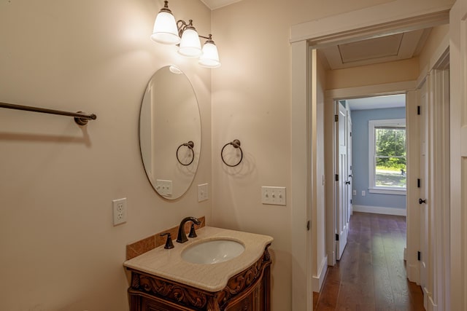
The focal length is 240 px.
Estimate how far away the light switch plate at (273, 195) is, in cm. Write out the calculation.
Edge pixels: (261, 195), (286, 195)
True size ≈ 16.3 cm
Size in the image = 286 - 261 = 25 px
Distance = focal length · true size / size in the image = 240 · 16.3 / 25 = 156.5 cm
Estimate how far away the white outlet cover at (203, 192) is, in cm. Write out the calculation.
Edge pixels: (203, 183), (203, 201)
True size ≈ 12.7 cm
Size in the image = 201 - 183 = 18 px
Distance = focal length · true size / size in the image = 240 · 12.7 / 18 = 169.3 cm
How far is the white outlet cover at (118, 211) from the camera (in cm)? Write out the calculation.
Edge pixels: (119, 198), (119, 224)
True size ≈ 12.4 cm
Size in the image = 224 - 198 = 26 px
Distance = focal length · true size / size in the image = 240 · 12.4 / 26 = 114.5 cm
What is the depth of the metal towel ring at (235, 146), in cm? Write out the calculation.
Edge pixels: (234, 139), (234, 167)
True size ≈ 19.7 cm
Size in the image = 167 - 139 = 28 px
Distance = focal length · true size / size in the image = 240 · 19.7 / 28 = 168.9 cm
